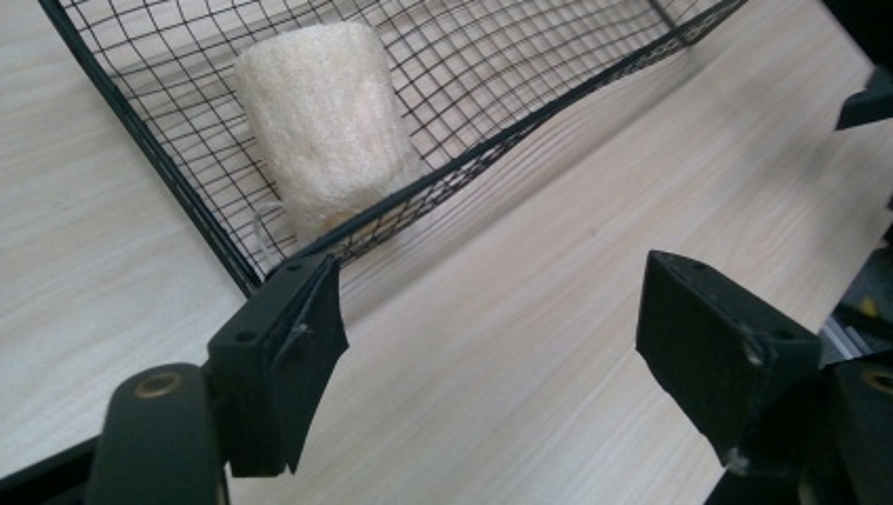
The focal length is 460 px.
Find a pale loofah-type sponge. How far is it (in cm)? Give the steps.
Position in the image: (316, 99)
Edges: (263, 151), (395, 96)
Size in the image = √((395 - 263)² + (151 - 96)²) = 143 px
True size ≈ 5.7 cm
Distance = focal length × true size / size in the image = 460 × 5.7 / 143 = 18.3 cm
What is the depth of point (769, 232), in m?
0.321
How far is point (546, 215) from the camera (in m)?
0.264
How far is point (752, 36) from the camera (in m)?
0.383
